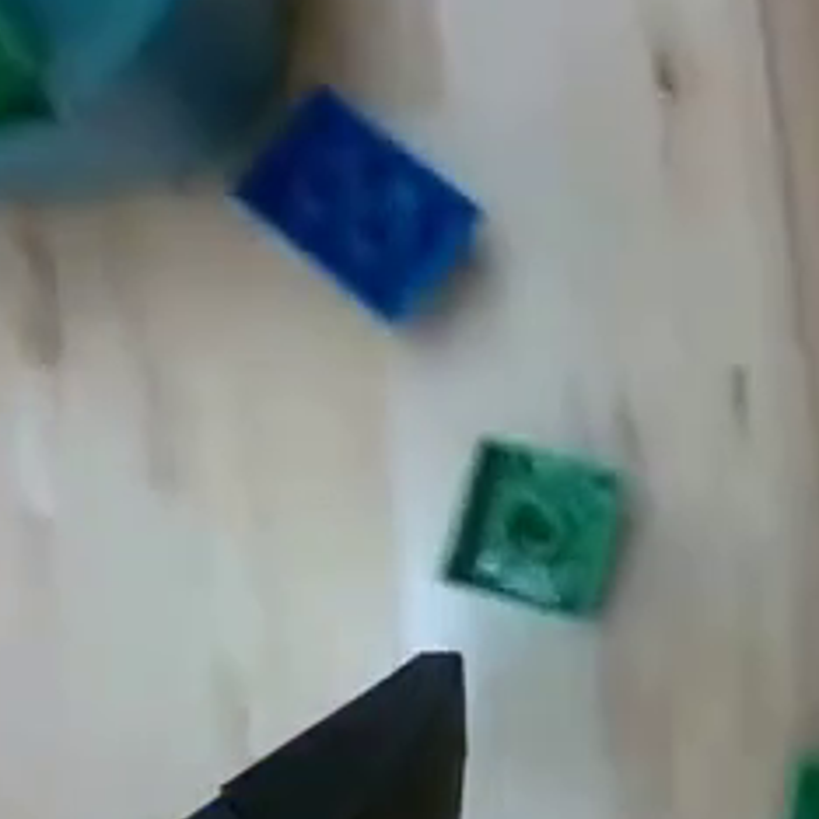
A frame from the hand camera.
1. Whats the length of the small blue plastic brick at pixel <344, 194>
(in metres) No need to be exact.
0.05 metres
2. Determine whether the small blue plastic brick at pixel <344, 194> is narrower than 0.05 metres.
yes
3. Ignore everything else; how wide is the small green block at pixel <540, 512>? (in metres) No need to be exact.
0.03 metres
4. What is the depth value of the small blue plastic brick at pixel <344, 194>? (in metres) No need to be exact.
0.24 metres
